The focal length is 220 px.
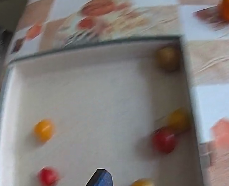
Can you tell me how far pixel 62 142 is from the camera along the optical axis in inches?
8.94

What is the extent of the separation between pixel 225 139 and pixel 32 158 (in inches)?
8.15

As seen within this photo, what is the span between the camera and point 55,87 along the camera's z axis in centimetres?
26.0

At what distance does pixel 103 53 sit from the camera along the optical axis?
245 millimetres

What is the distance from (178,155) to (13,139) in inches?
7.47

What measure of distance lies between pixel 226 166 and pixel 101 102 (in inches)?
5.68

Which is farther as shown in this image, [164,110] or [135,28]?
[135,28]

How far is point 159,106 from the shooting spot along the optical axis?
0.221m

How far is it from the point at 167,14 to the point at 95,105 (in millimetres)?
151

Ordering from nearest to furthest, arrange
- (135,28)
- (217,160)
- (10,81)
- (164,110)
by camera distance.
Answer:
(217,160)
(164,110)
(10,81)
(135,28)

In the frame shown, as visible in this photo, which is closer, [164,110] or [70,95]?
[164,110]

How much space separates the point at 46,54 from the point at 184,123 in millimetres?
171

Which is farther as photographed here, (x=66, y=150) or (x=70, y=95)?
(x=70, y=95)

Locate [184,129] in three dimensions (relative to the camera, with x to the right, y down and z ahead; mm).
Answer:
(63, 33, 192)

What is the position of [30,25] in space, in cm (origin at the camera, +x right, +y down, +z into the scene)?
(-13.9, -10.6, 32.7)

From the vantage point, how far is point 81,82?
25.4 centimetres

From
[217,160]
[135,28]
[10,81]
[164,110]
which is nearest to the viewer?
[217,160]

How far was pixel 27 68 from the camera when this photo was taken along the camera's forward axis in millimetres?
264

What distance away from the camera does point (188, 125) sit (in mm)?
191

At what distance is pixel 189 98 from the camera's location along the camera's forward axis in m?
0.192

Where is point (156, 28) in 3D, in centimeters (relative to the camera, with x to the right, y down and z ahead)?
(4.9, -8.2, 26.8)

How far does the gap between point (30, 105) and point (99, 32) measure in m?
0.126

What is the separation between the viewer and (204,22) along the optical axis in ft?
0.851
